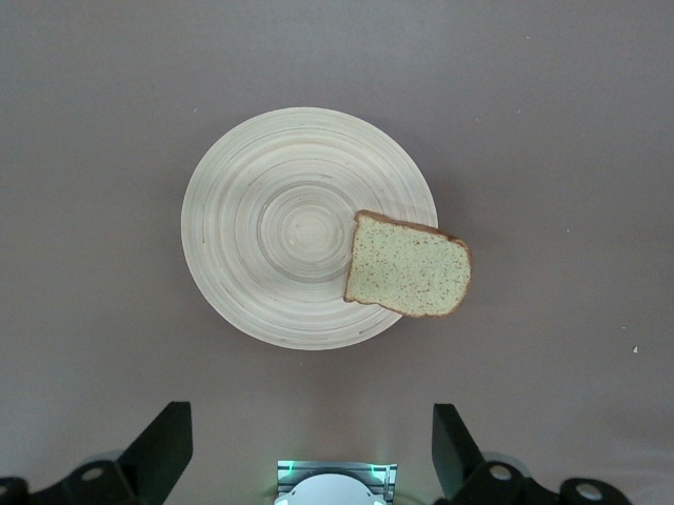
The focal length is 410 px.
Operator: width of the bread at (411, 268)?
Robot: 13.9 cm
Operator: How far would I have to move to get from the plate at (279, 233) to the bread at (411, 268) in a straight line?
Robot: 16.6 cm
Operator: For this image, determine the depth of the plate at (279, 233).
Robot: 50.5 cm
